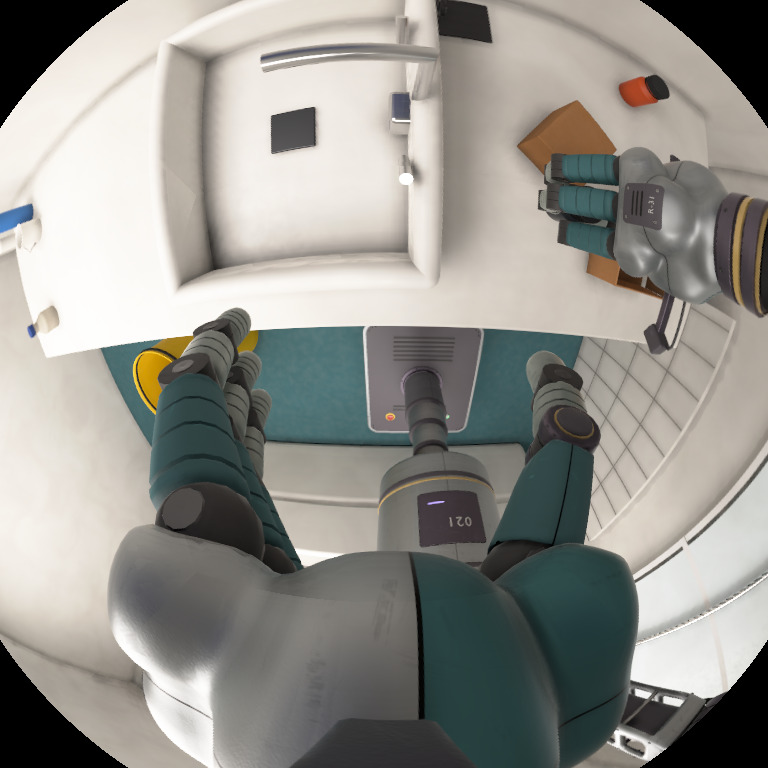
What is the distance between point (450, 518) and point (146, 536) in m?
0.616

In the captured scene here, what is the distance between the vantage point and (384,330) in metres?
1.164

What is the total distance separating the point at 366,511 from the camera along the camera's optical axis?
4.813 feet

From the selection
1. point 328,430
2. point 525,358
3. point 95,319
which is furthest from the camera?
point 328,430

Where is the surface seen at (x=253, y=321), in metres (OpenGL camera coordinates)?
(-0.277, 0.132, -0.535)

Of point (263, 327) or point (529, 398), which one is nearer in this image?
point (263, 327)

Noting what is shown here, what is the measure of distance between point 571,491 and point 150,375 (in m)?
1.501

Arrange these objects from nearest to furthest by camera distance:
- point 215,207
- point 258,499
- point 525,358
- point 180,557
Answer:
point 180,557 < point 258,499 < point 215,207 < point 525,358

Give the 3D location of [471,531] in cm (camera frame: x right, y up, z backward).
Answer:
(19.1, -32.1, -52.7)

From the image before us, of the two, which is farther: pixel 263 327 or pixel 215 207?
pixel 263 327

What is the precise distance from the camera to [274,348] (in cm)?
153.6

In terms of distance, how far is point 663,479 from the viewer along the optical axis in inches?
30.41

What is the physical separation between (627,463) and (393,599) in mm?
1594

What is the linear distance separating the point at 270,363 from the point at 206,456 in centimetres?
166.5

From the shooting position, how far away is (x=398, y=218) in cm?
40.5

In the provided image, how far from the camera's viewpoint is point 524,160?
1.106 ft

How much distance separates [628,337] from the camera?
511 mm

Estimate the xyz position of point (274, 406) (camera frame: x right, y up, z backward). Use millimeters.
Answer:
(-742, -152, -1783)

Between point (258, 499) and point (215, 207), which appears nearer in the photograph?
point (258, 499)

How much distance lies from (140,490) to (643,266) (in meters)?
3.468

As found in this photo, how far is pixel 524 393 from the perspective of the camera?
5.449 ft

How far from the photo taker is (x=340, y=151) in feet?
1.109

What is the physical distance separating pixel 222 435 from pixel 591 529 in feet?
6.170
